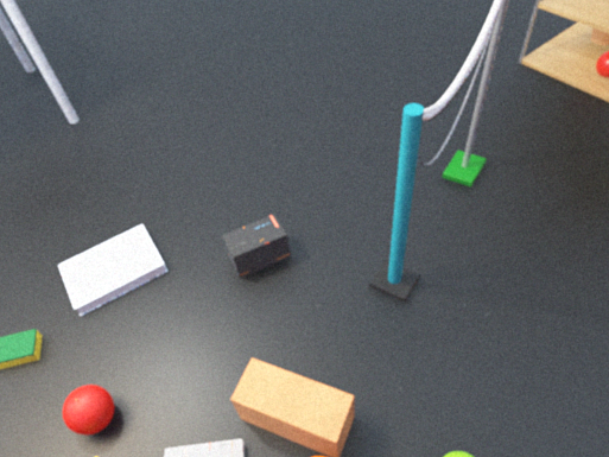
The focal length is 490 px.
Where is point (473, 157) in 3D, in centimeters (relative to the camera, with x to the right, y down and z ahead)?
(38.7, -16.1, 116.9)

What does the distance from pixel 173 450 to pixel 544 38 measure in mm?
1451

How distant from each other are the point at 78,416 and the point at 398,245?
61.1 centimetres

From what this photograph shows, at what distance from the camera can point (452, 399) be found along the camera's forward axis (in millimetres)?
819

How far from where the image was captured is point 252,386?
0.764 metres

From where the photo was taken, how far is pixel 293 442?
0.792 m

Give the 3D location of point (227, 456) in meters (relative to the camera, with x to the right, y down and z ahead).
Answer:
(-0.125, 0.371, 0.768)

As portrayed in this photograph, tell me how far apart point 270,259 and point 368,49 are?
829 mm

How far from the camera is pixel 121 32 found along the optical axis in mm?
1744

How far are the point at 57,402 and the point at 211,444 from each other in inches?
12.48

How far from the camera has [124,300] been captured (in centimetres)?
100.5

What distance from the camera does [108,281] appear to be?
100.6 cm

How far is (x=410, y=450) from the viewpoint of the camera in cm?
77.0

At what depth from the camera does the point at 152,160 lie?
1287mm

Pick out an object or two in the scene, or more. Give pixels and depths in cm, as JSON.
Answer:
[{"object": "sponge", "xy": [14, 349], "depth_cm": 91.8}]
